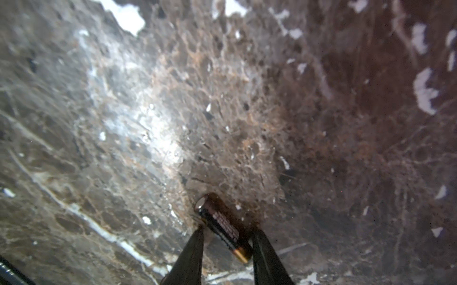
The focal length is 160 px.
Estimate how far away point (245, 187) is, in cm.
8.5
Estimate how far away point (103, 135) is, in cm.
7.5
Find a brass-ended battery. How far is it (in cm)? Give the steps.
Position in the image: (221, 221)
Opposite edges: (218, 235), (237, 218)
Span in pixels = √((237 - 218)² + (235 - 218)²) = 25 px
Physical span ≈ 1.3 cm
Depth = focal length · physical span / span in pixels = 160 · 1.3 / 25 = 8.3 cm
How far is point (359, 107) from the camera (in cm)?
7.2
